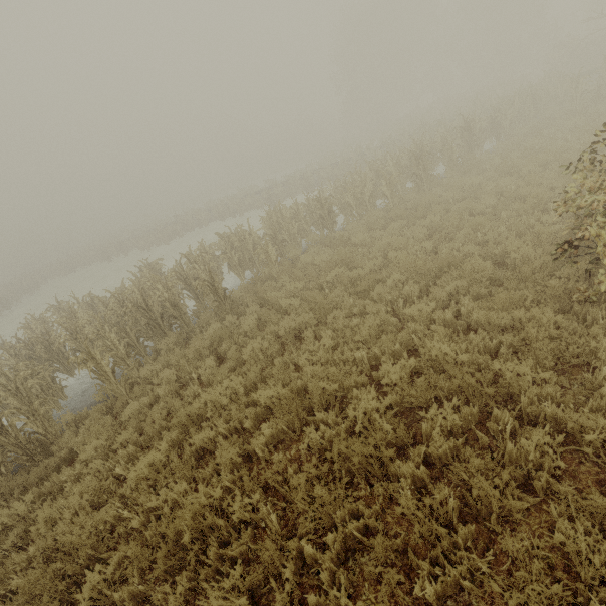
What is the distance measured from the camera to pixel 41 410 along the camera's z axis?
698cm

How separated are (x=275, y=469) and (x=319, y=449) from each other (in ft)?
2.18

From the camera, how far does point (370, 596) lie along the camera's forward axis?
121 inches

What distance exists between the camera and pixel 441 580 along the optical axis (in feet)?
9.10

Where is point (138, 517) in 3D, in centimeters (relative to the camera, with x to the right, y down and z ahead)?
(-232, 304, 455)

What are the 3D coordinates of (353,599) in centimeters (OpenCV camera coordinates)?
(50, 290, 309)

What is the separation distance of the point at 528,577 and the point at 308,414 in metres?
3.40

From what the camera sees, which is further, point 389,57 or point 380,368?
point 389,57

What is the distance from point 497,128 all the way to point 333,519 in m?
19.2

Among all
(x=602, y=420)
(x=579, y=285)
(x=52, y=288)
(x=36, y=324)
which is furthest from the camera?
(x=52, y=288)

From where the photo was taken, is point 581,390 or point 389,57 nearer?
point 581,390

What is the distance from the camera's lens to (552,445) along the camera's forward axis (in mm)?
3592

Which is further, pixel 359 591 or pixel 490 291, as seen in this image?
pixel 490 291

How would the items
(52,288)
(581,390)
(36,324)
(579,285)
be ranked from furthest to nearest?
1. (52,288)
2. (36,324)
3. (579,285)
4. (581,390)

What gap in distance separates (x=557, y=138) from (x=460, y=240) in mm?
8714

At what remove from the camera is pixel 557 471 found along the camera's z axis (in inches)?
127

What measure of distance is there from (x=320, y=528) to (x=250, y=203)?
1099 inches

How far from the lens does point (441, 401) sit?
182 inches

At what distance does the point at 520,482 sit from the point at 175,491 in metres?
4.03

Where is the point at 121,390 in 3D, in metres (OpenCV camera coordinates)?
(-4.30, 2.09, 7.67)

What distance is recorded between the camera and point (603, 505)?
2633 millimetres
